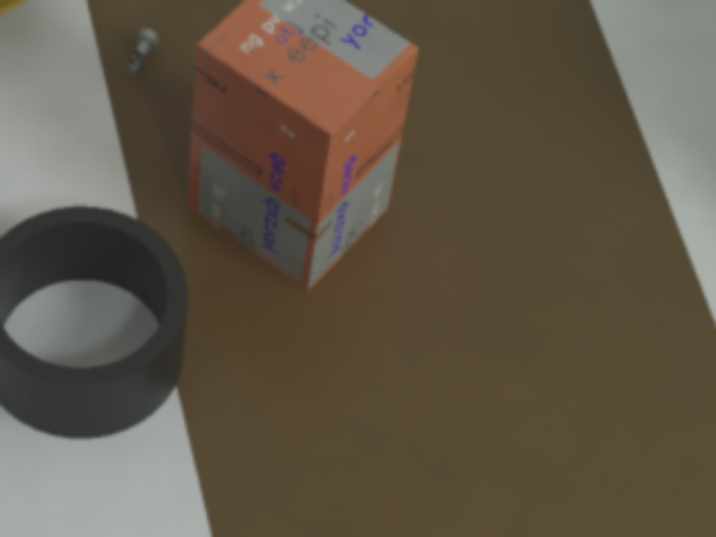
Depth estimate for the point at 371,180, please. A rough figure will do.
1.03 m
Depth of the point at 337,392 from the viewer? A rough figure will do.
1.02 m
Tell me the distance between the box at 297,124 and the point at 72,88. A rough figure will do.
0.19 m
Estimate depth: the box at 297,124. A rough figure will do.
0.96 m
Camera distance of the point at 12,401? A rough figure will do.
0.99 m
